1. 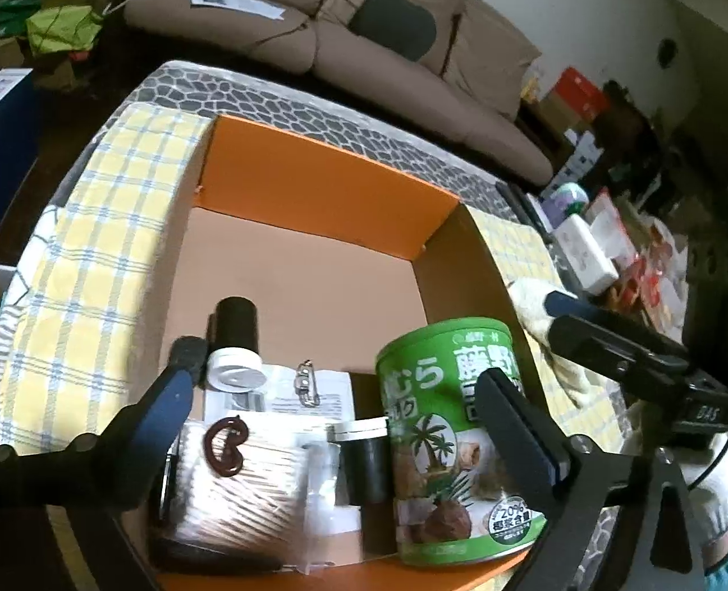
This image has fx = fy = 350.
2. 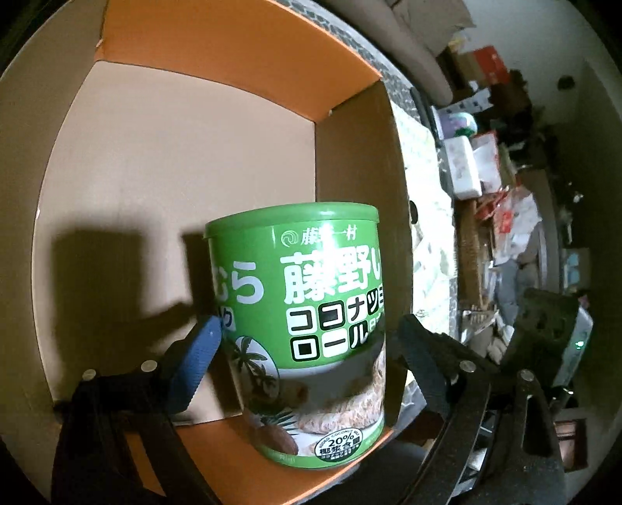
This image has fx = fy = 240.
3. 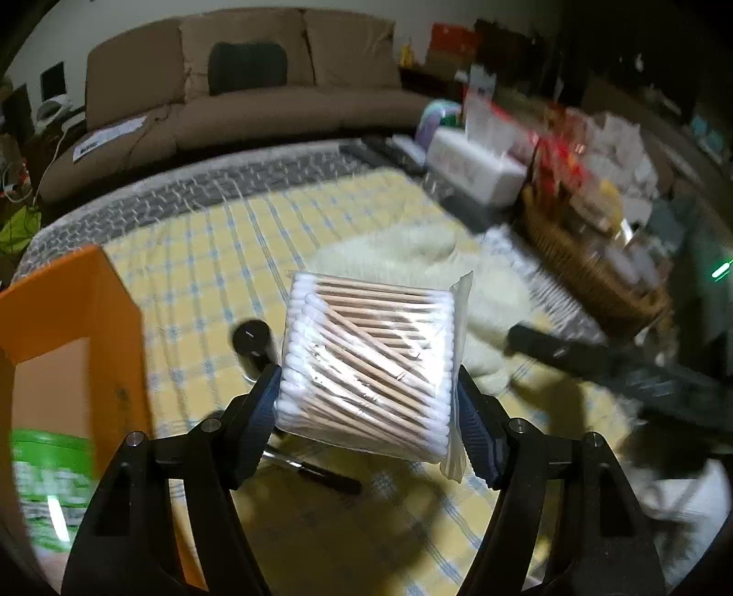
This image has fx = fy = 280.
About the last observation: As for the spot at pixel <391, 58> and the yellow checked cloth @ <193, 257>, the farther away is the spot at pixel <391, 58>.
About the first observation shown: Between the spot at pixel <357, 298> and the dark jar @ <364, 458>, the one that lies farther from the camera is the spot at pixel <357, 298>.
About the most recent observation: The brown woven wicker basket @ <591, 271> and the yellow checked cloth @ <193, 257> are 489 mm apart.
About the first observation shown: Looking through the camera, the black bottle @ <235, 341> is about 186 mm away.
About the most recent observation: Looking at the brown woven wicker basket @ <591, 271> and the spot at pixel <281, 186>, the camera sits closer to the brown woven wicker basket @ <591, 271>.
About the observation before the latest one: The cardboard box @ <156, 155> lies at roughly 129 mm from the camera.
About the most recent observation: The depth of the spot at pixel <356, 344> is 100 mm.
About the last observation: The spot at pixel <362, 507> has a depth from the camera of 154 mm.
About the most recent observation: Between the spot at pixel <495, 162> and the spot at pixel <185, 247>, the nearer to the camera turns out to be the spot at pixel <185, 247>.
